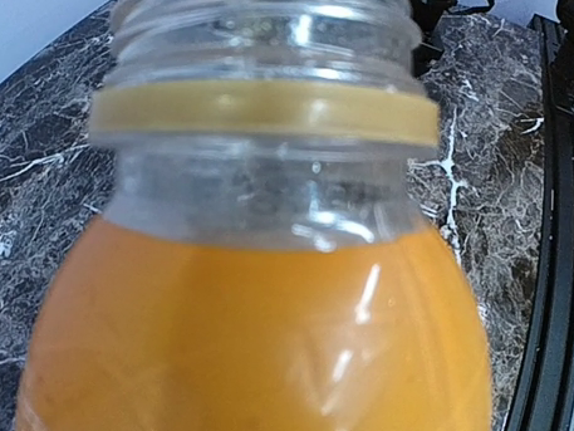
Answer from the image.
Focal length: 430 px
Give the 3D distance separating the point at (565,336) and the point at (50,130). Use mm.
roughly 569 millimeters
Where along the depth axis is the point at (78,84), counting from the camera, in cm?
The point at (78,84) sits about 49.3 centimeters away.
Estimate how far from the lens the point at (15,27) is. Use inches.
20.3 inches from the camera.
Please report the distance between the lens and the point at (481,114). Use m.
It's 0.471 meters away.
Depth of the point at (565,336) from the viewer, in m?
About 0.311 meters from the camera.
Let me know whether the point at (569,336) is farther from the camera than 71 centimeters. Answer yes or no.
No.
